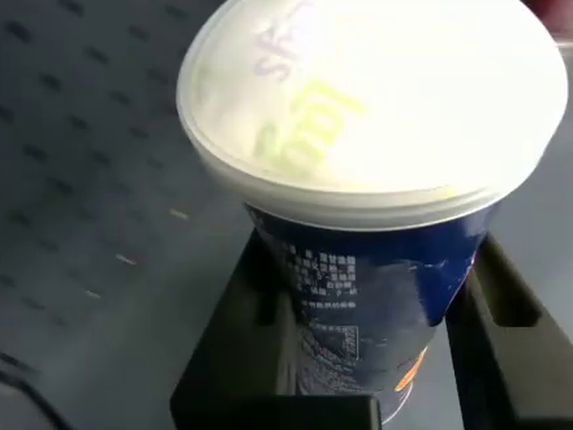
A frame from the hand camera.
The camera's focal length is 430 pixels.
Which of the spot at (69, 74) or the spot at (189, 299) is the shorter distance from the camera? -> the spot at (69, 74)
Depth reading at the spot at (163, 181), in centimetres? A rough figure will do. -> roughly 30 cm
The spot at (91, 196) — depth, in centimetres? A rough figure will do. -> roughly 27 cm
what depth is the spot at (141, 348) at
(Unit: centimetres) A rough figure will do. -> roughly 27 cm
what depth is the spot at (567, 243) at
(Unit: centimetres) A rough figure will do. -> roughly 26 cm
Say the depth of the spot at (13, 349). (Unit: centimetres) A rough figure will do. -> roughly 27 cm
Using depth, how far is the spot at (567, 243) from the spot at (91, 196), in centimetres? A rough figure will do. -> roughly 30 cm
